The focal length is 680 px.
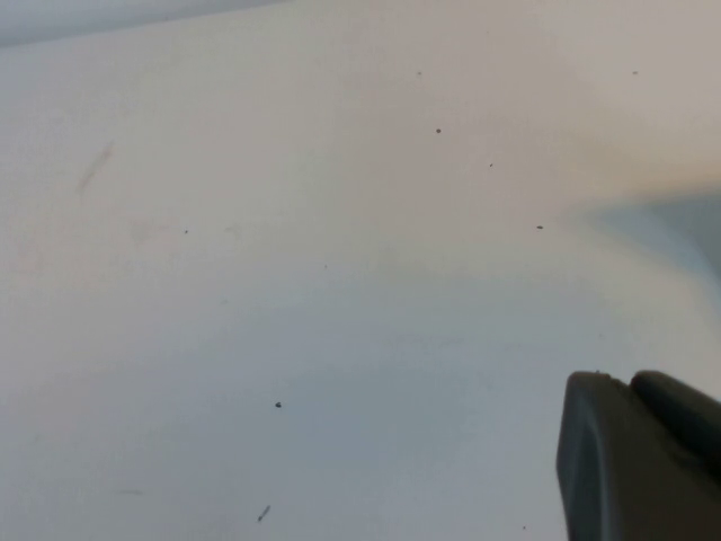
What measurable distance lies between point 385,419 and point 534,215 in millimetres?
123

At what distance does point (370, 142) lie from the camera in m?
0.372

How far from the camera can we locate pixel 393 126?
379mm

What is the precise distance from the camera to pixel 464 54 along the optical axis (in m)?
0.423

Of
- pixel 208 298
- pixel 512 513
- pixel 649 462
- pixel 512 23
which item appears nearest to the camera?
pixel 649 462

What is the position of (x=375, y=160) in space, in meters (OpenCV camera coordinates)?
(0.010, -0.063, 0.360)

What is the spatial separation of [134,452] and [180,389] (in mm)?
30

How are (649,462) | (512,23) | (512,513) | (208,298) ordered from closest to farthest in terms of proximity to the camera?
(649,462)
(512,513)
(208,298)
(512,23)

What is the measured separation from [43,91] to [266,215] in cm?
24.9

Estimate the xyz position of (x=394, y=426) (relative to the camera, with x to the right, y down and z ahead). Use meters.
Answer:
(0.014, 0.054, 0.250)

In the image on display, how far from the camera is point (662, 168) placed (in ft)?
1.040

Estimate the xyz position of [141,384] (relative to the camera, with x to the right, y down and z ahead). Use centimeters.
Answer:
(-9.0, 4.4, 28.6)

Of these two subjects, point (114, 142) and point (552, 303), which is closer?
point (552, 303)

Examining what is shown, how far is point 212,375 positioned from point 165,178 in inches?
5.82

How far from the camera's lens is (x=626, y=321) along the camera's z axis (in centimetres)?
26.2

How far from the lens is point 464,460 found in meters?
0.235

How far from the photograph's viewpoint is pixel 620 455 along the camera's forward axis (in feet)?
0.274

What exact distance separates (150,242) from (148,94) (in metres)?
0.156

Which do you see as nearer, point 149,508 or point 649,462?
point 649,462

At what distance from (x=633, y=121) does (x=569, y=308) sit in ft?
0.429

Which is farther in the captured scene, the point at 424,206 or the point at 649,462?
the point at 424,206

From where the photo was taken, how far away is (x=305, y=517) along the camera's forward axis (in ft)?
0.763

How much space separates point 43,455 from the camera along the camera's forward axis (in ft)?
0.887
